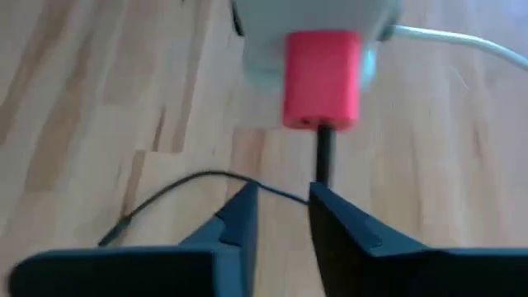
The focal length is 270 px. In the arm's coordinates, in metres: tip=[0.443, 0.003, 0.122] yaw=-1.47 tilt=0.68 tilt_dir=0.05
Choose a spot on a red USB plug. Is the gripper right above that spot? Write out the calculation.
Red USB plug: at (322, 78)
Going straight down, the gripper lands at: (269, 217)
Gap right in the image ≈ 0.013 m
Gap up in the image ≈ 0.048 m
Image right, in the arm's axes = (cos(yaw), sin(yaw)) = (cos(-1.47), sin(-1.47)) = (0.101, -0.995)
Image up, in the arm's axes = (-sin(yaw), cos(yaw)) = (0.995, 0.101)
Move = gap right · image right + gap up · image up = 0.013 · (0.101, -0.995) + 0.048 · (0.995, 0.101) = (0.049, -0.008) m
Target = tip + move = (0.443, 0.003) + (0.049, -0.008) = (0.492, -0.005) m
Distance to move = √(0.049² + (-0.008)²) = 0.050 m
Lined up (within 0.02 m)? 0.050 ≥ 0.02, so no
